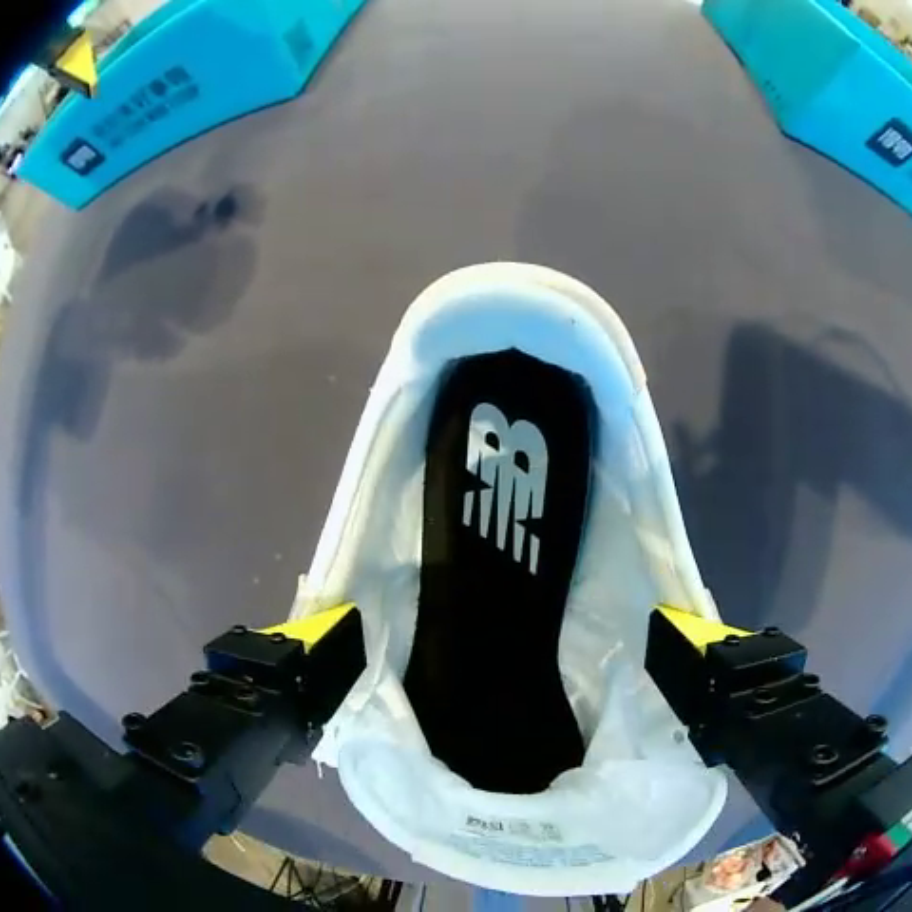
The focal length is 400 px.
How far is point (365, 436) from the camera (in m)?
0.106
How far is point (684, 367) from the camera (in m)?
0.188
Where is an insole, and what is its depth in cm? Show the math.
Location: (512, 608)
Opposite edges: (422, 569), (572, 573)
Span in the image = √((572 - 422)² + (573 - 569)²) = 150 px
Physical span ≈ 5.4 cm
Distance = focal length · physical span / span in the image = 400 · 5.4 / 150 = 14.4 cm
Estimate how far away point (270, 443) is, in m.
0.184
